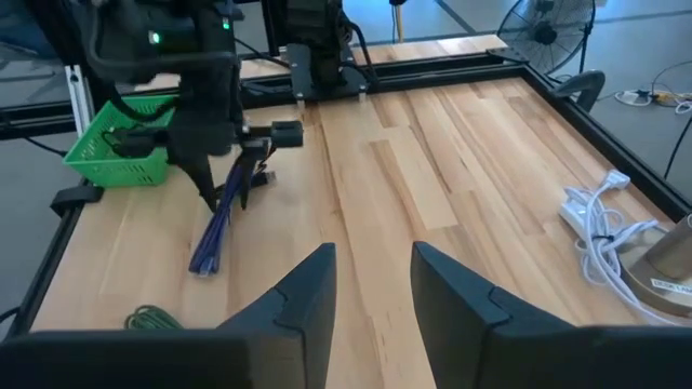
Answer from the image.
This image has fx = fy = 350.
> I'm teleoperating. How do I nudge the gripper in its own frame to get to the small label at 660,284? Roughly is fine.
The gripper should go 30 centimeters to the right, 15 centimeters down and 20 centimeters forward.
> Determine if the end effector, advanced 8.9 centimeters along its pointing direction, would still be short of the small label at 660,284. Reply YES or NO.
YES.
